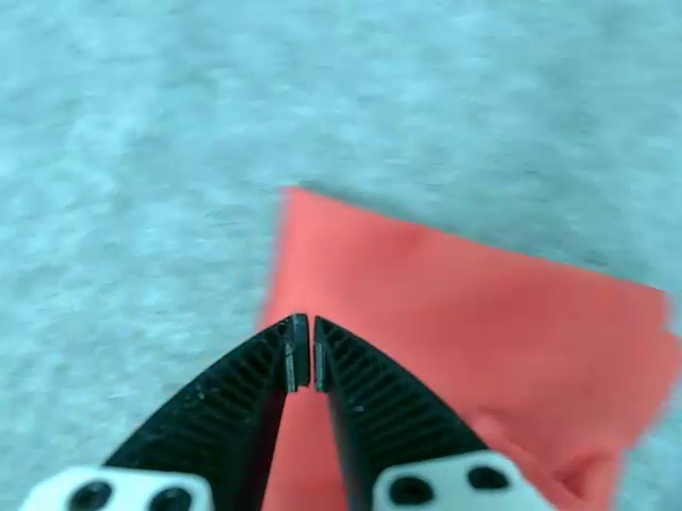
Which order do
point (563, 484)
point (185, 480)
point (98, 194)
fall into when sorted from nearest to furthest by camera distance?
point (185, 480) → point (98, 194) → point (563, 484)

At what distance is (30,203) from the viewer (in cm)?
18.1

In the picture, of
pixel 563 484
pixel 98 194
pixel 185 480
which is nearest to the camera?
pixel 185 480

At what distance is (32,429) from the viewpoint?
0.623ft

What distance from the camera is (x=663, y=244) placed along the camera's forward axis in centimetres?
21.5

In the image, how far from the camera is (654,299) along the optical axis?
0.706 ft

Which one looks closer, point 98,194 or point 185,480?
point 185,480

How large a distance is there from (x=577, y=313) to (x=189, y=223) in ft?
0.550

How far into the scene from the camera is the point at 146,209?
18.6 centimetres

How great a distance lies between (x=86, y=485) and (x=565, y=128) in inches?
8.13

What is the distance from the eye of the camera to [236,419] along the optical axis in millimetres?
91

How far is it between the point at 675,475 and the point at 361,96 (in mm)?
231

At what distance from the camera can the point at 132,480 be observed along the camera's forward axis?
0.074m

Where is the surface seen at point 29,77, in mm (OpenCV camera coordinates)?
(-109, -63, 177)

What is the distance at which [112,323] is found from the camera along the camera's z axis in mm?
189

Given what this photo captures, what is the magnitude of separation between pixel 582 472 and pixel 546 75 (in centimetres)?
17.6

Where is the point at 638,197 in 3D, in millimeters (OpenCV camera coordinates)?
(134, -22, 211)

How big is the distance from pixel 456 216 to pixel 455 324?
46mm

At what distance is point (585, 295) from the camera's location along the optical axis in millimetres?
210

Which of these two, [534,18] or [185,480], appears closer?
[185,480]

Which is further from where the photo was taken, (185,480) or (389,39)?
(389,39)

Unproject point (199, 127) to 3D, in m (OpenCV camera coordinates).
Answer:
(-0.049, -0.047, 0.186)

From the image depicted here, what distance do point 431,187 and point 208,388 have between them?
0.132 m
